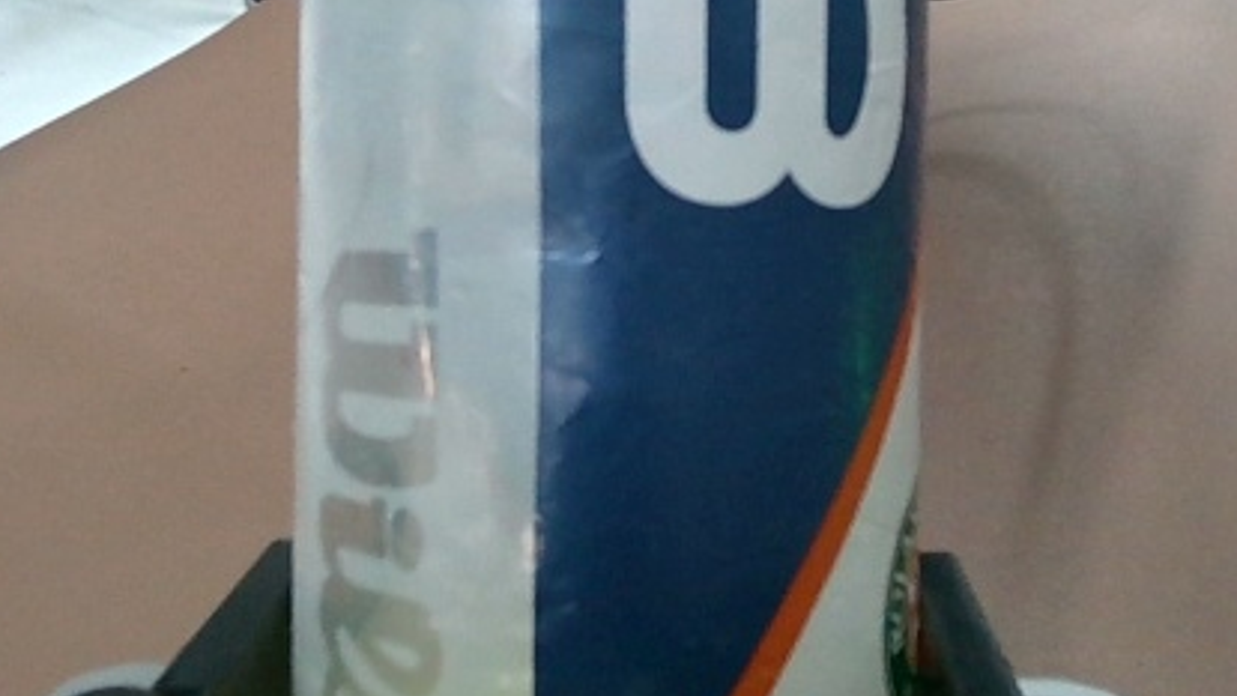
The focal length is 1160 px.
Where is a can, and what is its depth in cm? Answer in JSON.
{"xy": [614, 10], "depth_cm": 10.4}
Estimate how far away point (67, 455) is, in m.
0.346
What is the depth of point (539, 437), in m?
0.102
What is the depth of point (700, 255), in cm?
10.5
